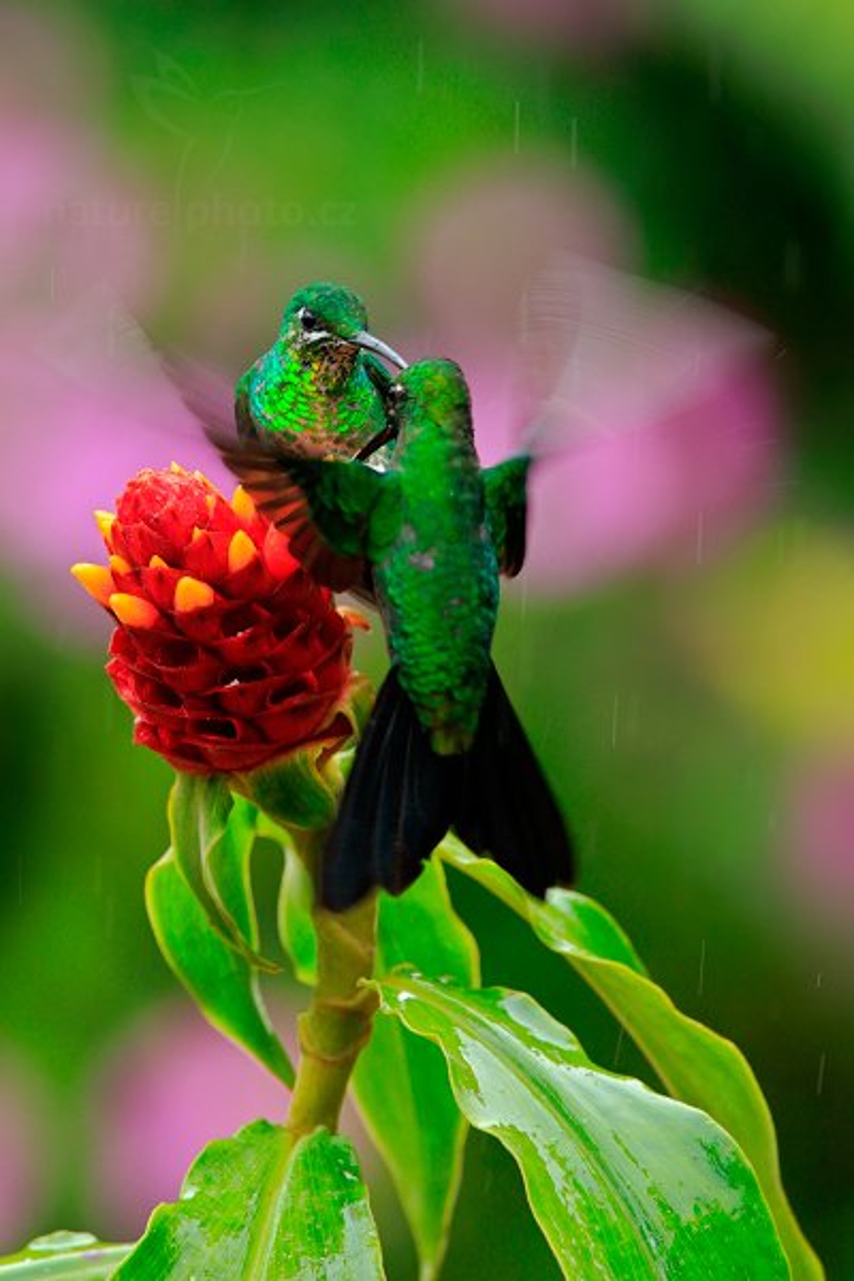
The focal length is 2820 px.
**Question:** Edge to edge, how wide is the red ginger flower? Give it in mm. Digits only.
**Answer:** 47

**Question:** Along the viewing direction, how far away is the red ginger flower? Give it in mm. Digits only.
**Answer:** 589

